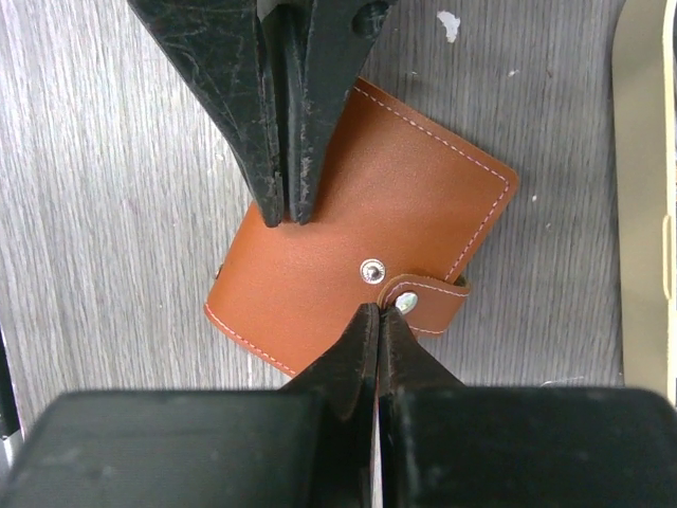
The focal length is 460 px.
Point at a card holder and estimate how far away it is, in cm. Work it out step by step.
Location: (416, 196)
Edge pixels: (285, 371), (435, 124)
Apparent span = sqrt((435 - 285)**2 + (371 - 124)**2) = 289 px
True span ~ 10.0 cm
Depth = focal length * true span / apparent span = 460 * 10.0 / 289 = 15.9 cm
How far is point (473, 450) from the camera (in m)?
0.031
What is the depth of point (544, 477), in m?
0.030
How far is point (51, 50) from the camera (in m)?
0.169
